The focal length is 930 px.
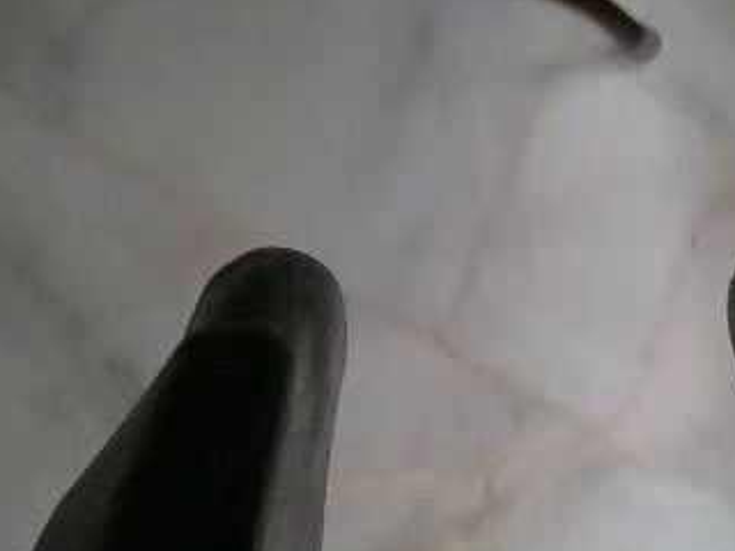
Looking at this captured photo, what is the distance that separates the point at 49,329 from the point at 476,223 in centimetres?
31.5

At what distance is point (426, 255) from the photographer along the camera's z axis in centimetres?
68.0

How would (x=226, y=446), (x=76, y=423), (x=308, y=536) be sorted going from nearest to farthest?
(x=226, y=446) → (x=308, y=536) → (x=76, y=423)

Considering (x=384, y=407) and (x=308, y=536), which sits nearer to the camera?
(x=308, y=536)

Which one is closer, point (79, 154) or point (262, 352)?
point (262, 352)

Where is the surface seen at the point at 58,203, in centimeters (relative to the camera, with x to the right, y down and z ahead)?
(-22.1, -5.2, 67.0)

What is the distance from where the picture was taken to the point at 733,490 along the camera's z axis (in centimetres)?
67.3

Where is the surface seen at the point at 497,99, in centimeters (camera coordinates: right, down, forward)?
(10.0, -13.4, 70.2)

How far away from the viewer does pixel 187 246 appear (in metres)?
0.671

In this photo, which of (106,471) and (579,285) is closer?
(106,471)

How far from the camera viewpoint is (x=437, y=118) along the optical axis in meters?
0.695

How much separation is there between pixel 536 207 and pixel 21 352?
384 millimetres

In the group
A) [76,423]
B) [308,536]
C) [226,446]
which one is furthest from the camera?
[76,423]

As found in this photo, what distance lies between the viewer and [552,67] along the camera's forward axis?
0.712 metres

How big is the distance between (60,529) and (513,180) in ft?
2.125

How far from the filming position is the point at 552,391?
2.209ft

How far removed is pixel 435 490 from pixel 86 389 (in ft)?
0.835

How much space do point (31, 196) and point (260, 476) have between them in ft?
2.152

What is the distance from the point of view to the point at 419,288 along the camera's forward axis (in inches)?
26.65

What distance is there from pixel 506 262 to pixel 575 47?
185 mm

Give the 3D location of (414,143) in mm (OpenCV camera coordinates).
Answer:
(36, -99, 691)

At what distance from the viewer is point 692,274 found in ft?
2.272

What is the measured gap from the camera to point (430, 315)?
675 millimetres
